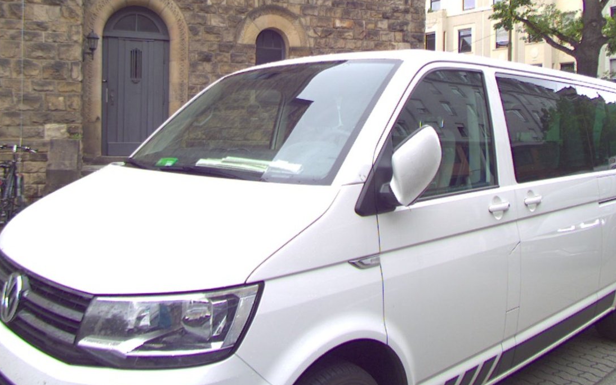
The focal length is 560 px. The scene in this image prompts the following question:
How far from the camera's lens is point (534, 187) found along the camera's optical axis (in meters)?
3.09

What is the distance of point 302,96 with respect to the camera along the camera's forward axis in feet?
13.1

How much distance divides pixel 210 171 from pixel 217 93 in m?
1.24

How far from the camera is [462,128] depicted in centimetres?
301

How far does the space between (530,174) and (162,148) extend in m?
2.06

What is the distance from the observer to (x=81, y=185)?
260 cm

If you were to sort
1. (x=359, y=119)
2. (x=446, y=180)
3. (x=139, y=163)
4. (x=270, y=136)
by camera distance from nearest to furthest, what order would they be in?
1. (x=359, y=119)
2. (x=139, y=163)
3. (x=446, y=180)
4. (x=270, y=136)

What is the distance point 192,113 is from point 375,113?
1.52 meters

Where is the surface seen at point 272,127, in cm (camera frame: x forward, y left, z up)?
(394, 25, 44)

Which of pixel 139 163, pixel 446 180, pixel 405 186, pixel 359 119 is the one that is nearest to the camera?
pixel 359 119

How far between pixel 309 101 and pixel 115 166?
146cm

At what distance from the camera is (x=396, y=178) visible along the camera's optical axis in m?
3.26

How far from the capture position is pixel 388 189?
3.26 meters

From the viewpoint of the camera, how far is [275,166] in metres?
2.23

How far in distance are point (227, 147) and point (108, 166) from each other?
2.30ft

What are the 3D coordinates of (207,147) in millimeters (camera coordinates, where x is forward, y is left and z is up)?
(2989, 541, 232)

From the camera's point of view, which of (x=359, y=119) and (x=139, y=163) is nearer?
(x=359, y=119)

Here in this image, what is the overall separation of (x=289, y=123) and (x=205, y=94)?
2.54 ft

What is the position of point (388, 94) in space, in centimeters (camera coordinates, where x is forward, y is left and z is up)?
(226, -32, 38)

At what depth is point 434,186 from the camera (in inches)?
122

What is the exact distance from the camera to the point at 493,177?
287 cm

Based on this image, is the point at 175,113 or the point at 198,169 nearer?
the point at 198,169

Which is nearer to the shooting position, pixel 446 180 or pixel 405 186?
pixel 446 180
